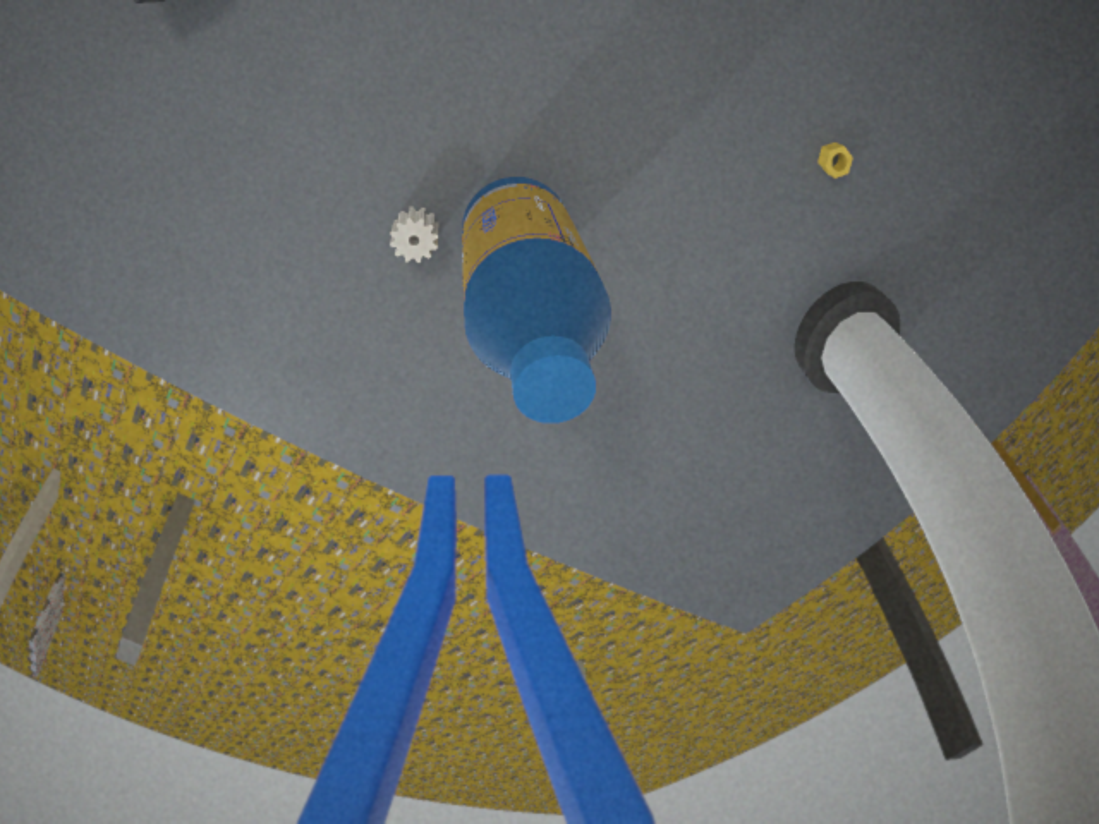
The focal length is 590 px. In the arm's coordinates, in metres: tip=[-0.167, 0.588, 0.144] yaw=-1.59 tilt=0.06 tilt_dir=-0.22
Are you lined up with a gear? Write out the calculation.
Gear: pixel (412, 241)
Where the gripper would land: (461, 182)
Offset right in the picture ~ -0.028 m
Offset up in the picture ~ -0.031 m
Picture right, in the arm's axes = (cos(yaw), sin(yaw)) = (cos(-1.59), sin(-1.59)) = (-0.019, -1.000)
Picture up, in the arm's axes = (-sin(yaw), cos(yaw)) = (1.000, -0.019)
Move = offset right * picture right + offset up * picture up = -0.028 * (-0.019, -1.000) + (-0.031) * (1.000, -0.019) = (-0.030, 0.029) m
Target = tip + move = (-0.167, 0.588) + (-0.030, 0.029) = (-0.197, 0.617) m
Length of the move = sqrt((-0.030)**2 + 0.029**2) = 0.042 m
Lined up (within 0.02 m)? 0.042 >= 0.02, so no
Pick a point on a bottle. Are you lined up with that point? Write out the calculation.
Bottle: pixel (533, 297)
Where the gripper would land: (461, 182)
Offset right in the picture ~ 0.026 m
Offset up in the picture ~ -0.006 m
Picture right, in the arm's axes = (cos(yaw), sin(yaw)) = (cos(-1.59), sin(-1.59)) = (-0.019, -1.000)
Picture up, in the arm's axes = (-sin(yaw), cos(yaw)) = (1.000, -0.019)
Move = offset right * picture right + offset up * picture up = 0.026 * (-0.019, -1.000) + (-0.006) * (1.000, -0.019) = (-0.006, -0.026) m
Target = tip + move = (-0.167, 0.588) + (-0.006, -0.026) = (-0.173, 0.562) m
Length of the move = sqrt((-0.006)**2 + (-0.026)**2) = 0.027 m
Lined up (within 0.02 m)? 0.027 >= 0.02, so no
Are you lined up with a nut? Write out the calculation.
Nut: pixel (842, 160)
Where the gripper would land: (461, 182)
Offset right in the picture ~ 0.240 m
Offset up in the picture ~ 0.036 m
Picture right, in the arm's axes = (cos(yaw), sin(yaw)) = (cos(-1.59), sin(-1.59)) = (-0.019, -1.000)
Picture up, in the arm's axes = (-sin(yaw), cos(yaw)) = (1.000, -0.019)
Move = offset right * picture right + offset up * picture up = 0.240 * (-0.019, -1.000) + 0.036 * (1.000, -0.019) = (0.031, -0.241) m
Target = tip + move = (-0.167, 0.588) + (0.031, -0.241) = (-0.136, 0.347) m
Length of the move = sqrt(0.031**2 + (-0.241)**2) = 0.243 m
Lined up (within 0.02 m)? 0.243 >= 0.02, so no
